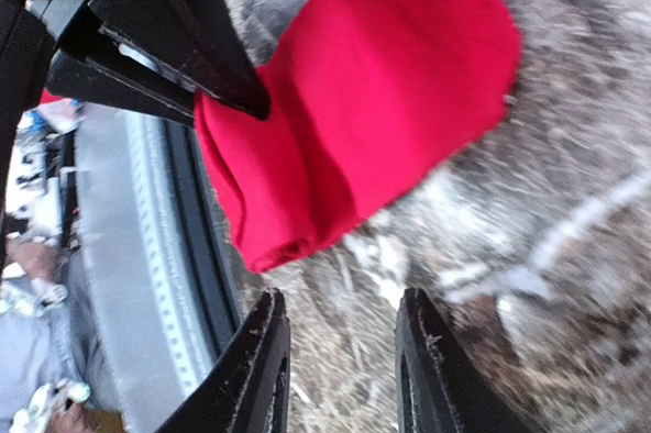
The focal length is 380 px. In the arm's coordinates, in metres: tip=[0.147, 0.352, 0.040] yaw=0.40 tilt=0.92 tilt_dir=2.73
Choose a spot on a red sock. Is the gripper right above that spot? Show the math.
Red sock: at (389, 75)
Spot straight below the gripper: (422, 280)
Error right in the image ≈ -0.007 m
Error up in the image ≈ 0.058 m
Image right, in the arm's axes = (cos(yaw), sin(yaw)) = (cos(0.40), sin(0.40)) = (0.921, 0.389)
Image up, in the arm's axes = (-sin(yaw), cos(yaw)) = (-0.389, 0.921)
Move = error right × image right + error up × image up = -0.007 × (0.921, 0.389) + 0.058 × (-0.389, 0.921) = (-0.029, 0.051) m
Target = tip + move = (0.147, 0.352) + (-0.029, 0.051) = (0.118, 0.403) m
Distance to move = √((-0.029)² + 0.051²) = 0.059 m
Lined up (within 0.02 m)? 0.059 ≥ 0.02, so no
